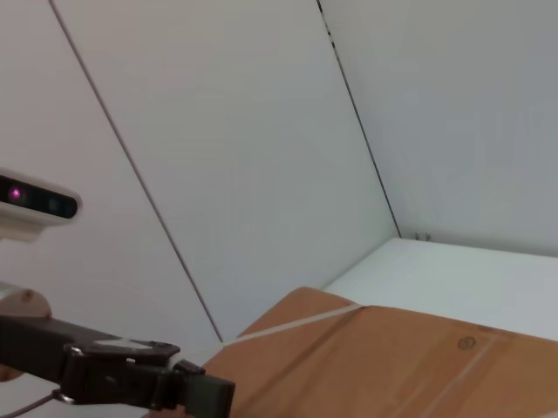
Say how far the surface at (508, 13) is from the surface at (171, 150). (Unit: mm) 505 millimetres
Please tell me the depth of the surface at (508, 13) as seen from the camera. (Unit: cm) 68.6 centimetres
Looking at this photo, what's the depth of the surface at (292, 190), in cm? 94.9 centimetres
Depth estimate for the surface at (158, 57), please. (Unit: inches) 30.9 inches
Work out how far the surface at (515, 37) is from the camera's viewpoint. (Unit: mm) 694 millimetres
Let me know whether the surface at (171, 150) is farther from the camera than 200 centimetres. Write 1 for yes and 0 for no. 0
